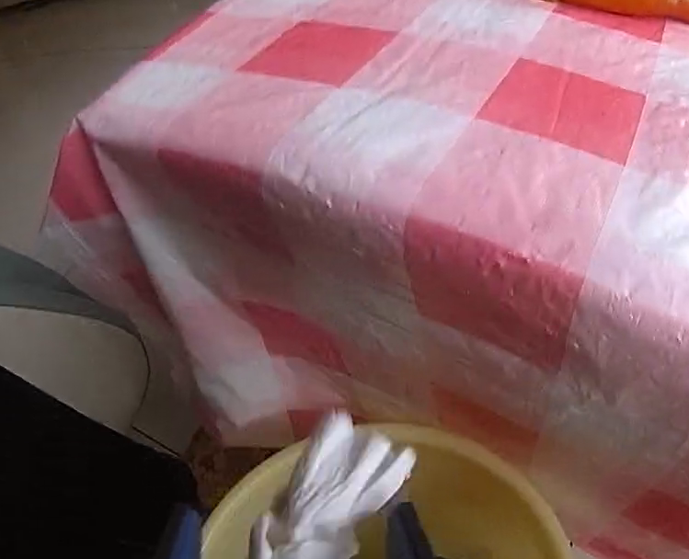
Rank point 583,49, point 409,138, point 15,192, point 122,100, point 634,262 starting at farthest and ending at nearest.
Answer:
point 15,192
point 122,100
point 583,49
point 409,138
point 634,262

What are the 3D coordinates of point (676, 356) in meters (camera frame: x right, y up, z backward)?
(0.091, -0.017, -0.134)

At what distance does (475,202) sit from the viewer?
170 millimetres

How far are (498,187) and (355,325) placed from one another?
0.266ft

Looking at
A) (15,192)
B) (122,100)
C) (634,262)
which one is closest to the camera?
(634,262)

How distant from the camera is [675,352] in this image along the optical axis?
133 mm

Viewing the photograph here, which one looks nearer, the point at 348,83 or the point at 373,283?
the point at 373,283

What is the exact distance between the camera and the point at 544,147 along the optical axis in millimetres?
182

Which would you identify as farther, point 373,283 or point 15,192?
point 15,192

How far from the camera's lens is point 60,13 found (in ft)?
5.831

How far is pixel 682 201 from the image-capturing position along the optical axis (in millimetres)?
159

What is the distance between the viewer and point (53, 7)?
1859 millimetres

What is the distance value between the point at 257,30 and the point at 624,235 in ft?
0.672

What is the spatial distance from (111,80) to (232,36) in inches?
45.41

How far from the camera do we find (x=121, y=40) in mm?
1390

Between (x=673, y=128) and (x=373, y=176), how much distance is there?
0.383 feet

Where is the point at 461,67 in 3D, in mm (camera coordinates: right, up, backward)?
(49, 89, -220)

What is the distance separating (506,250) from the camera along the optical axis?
0.156 metres

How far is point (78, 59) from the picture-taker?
1405 millimetres

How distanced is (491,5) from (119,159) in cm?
19.3

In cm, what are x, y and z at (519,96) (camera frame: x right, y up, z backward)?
(6.7, 7.2, -20.2)

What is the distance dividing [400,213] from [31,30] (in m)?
2.196

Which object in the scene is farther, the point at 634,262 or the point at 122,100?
the point at 122,100
